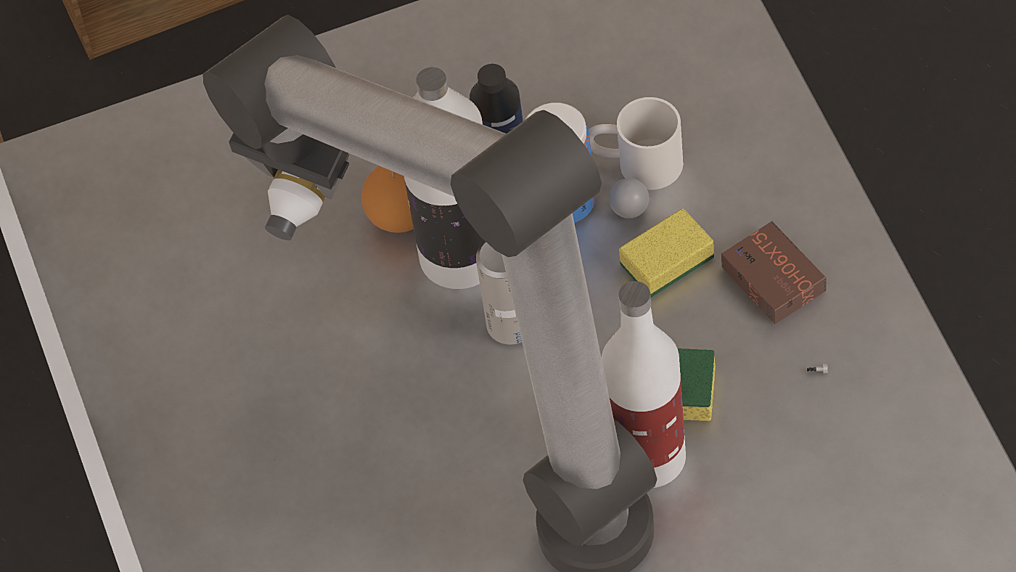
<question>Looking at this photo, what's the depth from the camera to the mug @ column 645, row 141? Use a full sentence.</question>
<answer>The camera sees the mug @ column 645, row 141 at a depth of 3.56 m.</answer>
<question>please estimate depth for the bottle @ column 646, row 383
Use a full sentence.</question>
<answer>The camera sees the bottle @ column 646, row 383 at a depth of 3.16 m.</answer>
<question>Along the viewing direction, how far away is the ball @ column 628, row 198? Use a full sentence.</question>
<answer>Measured from the camera, the ball @ column 628, row 198 is 3.48 m away.</answer>
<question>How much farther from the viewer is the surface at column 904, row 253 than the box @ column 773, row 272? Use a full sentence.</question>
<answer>Relative to the box @ column 773, row 272, the surface at column 904, row 253 is further back by 0.77 m.</answer>
